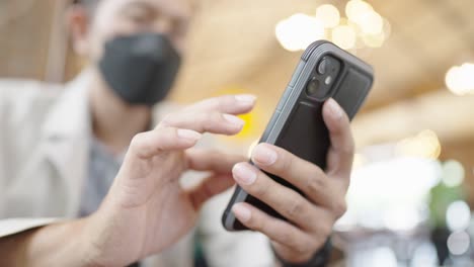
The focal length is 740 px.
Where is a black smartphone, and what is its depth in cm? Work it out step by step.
Location: (307, 111)
Edges: (232, 229), (347, 53)
Span in pixels = sqrt((347 - 232)^2 + (229 - 53)^2) = 210 px
Real span: about 14.8 cm
Depth = focal length * real span / span in pixels = 740 * 14.8 / 210 = 52.2 cm
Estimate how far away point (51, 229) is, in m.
0.52
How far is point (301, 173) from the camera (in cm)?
50.0
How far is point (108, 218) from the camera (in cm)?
49.2
